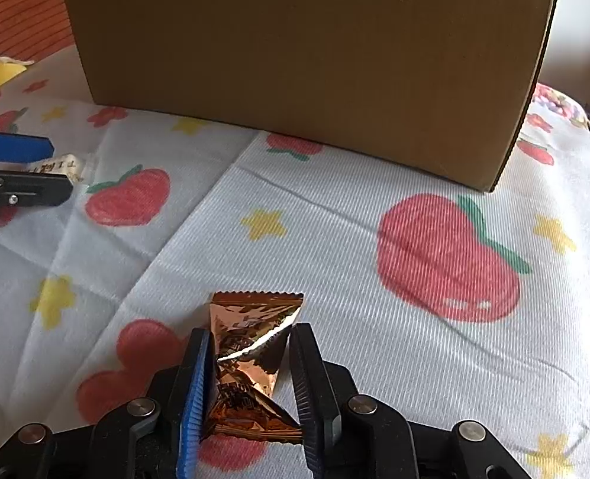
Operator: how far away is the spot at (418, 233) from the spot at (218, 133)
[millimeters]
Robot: 134
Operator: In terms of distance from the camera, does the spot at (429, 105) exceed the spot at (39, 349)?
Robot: yes
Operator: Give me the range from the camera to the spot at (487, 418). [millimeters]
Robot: 108
